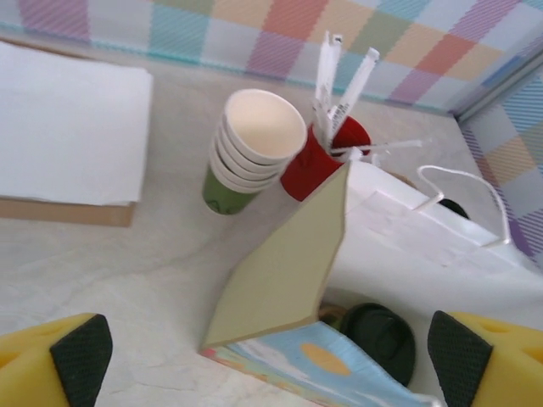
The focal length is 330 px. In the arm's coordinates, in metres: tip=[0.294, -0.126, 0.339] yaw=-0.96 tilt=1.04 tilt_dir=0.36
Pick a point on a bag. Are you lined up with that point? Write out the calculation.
Bag: pixel (288, 271)
Going straight down, the gripper lands at: (149, 383)
Offset right in the picture ≈ 0.059 m
Offset up in the picture ≈ 0.059 m
Picture right, in the arm's axes = (cos(yaw), sin(yaw)) = (cos(-0.96), sin(-0.96)) = (0.574, -0.819)
Picture up, in the arm's axes = (-sin(yaw), cos(yaw)) = (0.819, 0.574)
Move = offset right × picture right + offset up × picture up = 0.059 × (0.574, -0.819) + 0.059 × (0.819, 0.574) = (0.082, -0.014) m
Goal = tip + move = (0.294, -0.126) + (0.082, -0.014) = (0.376, -0.140) m
Length of the move = √(0.082² + (-0.014)²) = 0.083 m
Lined up (within 0.02 m)? 0.083 ≥ 0.02, so no
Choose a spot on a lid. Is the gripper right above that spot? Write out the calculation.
Lid: pixel (379, 339)
Going straight down, the gripper lands at: (149, 383)
Offset right in the picture ≈ 0.201 m
Offset up in the picture ≈ 0.035 m
Picture right, in the arm's axes = (cos(yaw), sin(yaw)) = (cos(-0.96), sin(-0.96)) = (0.574, -0.819)
Picture up, in the arm's axes = (-sin(yaw), cos(yaw)) = (0.819, 0.574)
Move = offset right × picture right + offset up × picture up = 0.201 × (0.574, -0.819) + 0.035 × (0.819, 0.574) = (0.144, -0.145) m
Goal = tip + move = (0.294, -0.126) + (0.144, -0.145) = (0.438, -0.271) m
Length of the move = √(0.144² + (-0.145)²) = 0.204 m
Lined up (within 0.02 m)? 0.204 ≥ 0.02, so no
